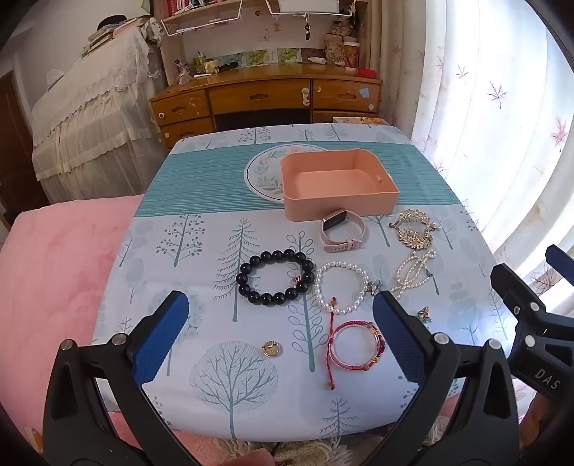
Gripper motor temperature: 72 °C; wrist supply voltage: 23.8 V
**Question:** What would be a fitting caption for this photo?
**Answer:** Jewellery laid out on a patterned table

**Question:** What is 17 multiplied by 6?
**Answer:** 102

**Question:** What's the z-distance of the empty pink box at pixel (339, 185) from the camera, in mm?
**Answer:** 412mm

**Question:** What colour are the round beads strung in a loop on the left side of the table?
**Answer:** The beads are black.

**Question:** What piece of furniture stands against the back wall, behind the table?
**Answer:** It is a wooden desk with drawers.

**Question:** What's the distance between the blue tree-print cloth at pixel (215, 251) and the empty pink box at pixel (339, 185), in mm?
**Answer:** 257mm

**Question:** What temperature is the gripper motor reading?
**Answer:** The gripper motor is reading 72 °C.

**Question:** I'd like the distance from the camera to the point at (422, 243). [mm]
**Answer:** 307mm

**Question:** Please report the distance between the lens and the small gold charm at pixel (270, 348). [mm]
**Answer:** 233mm

